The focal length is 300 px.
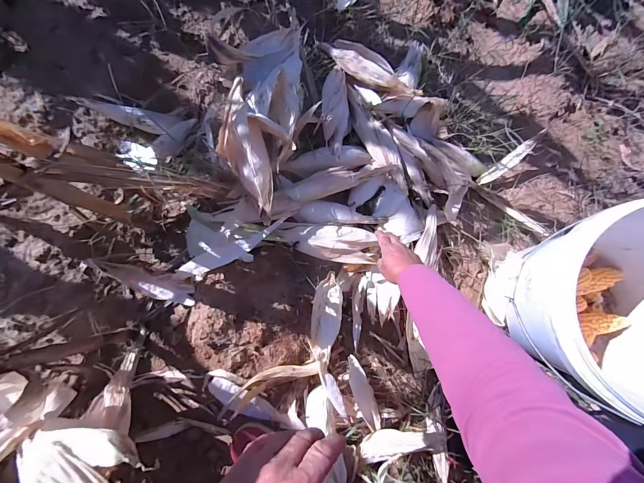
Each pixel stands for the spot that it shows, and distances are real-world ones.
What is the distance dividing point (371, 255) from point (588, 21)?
3.184 ft

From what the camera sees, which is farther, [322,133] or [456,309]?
[322,133]

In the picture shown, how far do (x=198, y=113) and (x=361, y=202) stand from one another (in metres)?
0.47

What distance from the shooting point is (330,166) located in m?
0.65

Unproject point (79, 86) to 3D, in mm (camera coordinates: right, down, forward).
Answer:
(-566, -362, 694)

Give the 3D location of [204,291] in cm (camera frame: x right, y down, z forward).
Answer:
(-24.4, 10.3, 61.5)

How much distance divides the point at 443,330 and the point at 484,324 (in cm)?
4.9

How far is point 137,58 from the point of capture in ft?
2.44

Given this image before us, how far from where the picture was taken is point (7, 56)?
0.72m

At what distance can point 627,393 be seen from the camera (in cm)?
66.5

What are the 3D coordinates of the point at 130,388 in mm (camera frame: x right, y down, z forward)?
(-391, 299, 606)

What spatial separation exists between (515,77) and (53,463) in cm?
123.5

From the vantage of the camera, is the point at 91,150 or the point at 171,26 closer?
the point at 91,150

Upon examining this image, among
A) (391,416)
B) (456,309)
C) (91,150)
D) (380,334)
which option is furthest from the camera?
(380,334)

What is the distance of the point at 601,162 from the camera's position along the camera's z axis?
79.5 centimetres

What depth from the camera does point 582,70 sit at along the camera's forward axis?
83.2cm

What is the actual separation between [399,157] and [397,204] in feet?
0.35

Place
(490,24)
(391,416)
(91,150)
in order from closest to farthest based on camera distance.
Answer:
(91,150) → (391,416) → (490,24)

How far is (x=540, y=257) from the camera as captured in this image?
1.721 feet

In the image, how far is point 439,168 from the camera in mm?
668

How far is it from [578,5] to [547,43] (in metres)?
0.17

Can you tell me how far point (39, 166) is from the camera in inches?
13.54

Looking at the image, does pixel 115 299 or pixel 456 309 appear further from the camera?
pixel 115 299
